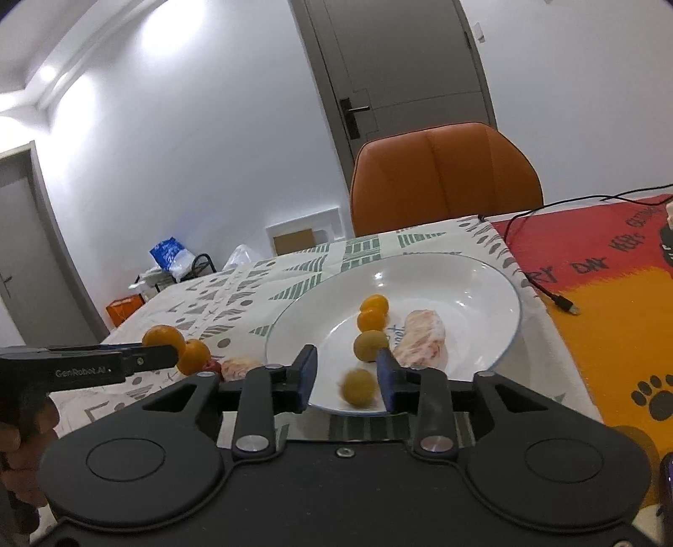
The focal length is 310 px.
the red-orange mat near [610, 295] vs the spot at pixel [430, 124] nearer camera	red-orange mat near [610, 295]
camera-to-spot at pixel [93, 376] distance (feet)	0.4
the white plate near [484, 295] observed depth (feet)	0.8
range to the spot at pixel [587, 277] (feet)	0.9
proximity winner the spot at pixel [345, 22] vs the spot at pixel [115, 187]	spot at pixel [345, 22]
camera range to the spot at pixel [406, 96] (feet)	4.7
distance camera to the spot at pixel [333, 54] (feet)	4.5
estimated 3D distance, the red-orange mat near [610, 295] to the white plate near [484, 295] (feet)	0.5
